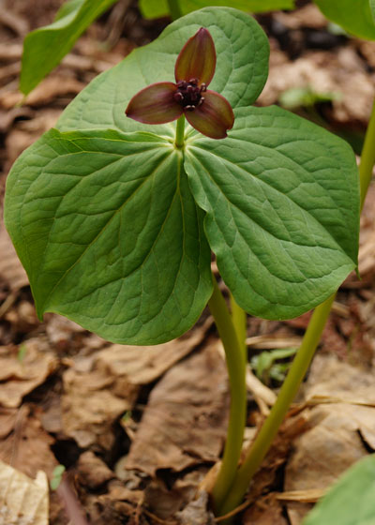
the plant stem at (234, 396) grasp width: 9 mm
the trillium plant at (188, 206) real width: 183 mm
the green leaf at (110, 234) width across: 127 mm
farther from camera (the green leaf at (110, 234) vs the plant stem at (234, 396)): the plant stem
